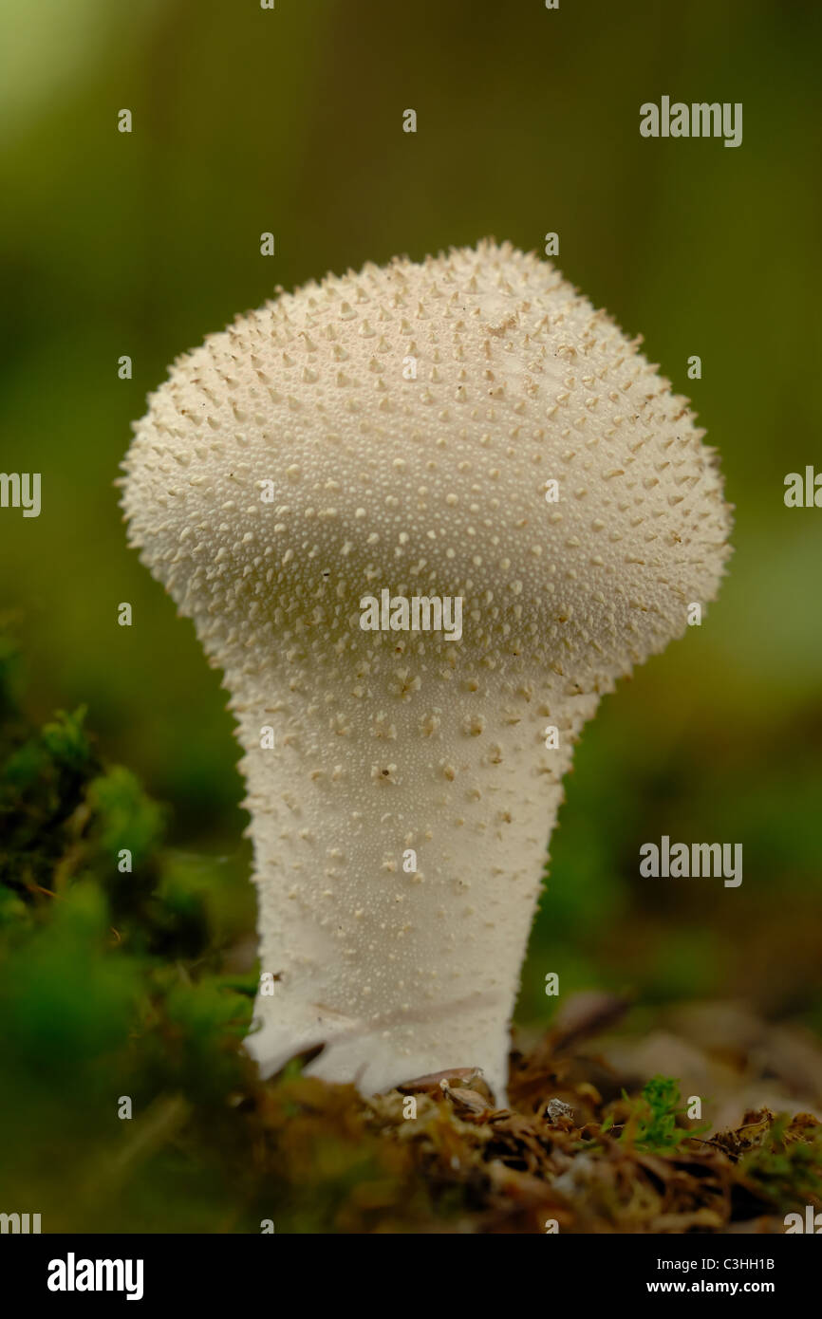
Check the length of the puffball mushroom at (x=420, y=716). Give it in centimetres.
~5.9 cm

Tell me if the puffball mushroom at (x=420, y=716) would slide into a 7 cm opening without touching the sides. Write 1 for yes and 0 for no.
1

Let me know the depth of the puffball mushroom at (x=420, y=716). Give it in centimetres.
~11.6 cm

